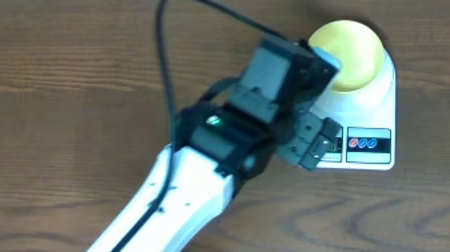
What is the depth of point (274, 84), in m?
0.57
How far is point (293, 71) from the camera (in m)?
0.58
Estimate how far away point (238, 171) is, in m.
0.52
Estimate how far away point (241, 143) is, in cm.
52.2
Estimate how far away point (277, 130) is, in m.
0.61
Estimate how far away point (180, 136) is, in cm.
51.8
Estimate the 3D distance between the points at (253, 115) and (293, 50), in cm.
7.2
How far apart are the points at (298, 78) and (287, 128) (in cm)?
7.6
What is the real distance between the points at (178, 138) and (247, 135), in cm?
5.9
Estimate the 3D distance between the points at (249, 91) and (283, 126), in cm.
7.3
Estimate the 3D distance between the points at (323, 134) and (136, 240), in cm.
31.0
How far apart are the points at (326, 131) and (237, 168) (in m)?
0.23
